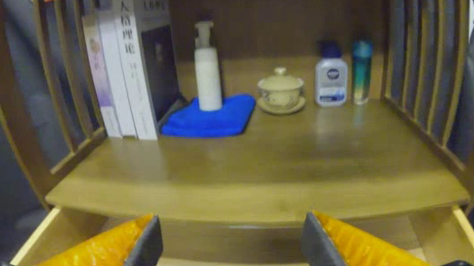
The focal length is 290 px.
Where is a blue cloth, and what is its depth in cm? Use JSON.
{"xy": [211, 118], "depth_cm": 48.2}
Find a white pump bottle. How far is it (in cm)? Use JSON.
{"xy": [206, 70], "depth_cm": 51.6}
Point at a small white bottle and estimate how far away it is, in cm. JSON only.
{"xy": [330, 79], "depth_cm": 51.2}
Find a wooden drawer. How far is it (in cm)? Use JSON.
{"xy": [444, 230], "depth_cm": 24.3}
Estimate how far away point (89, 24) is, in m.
0.387
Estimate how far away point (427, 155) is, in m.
0.330
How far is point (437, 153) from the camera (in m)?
0.321
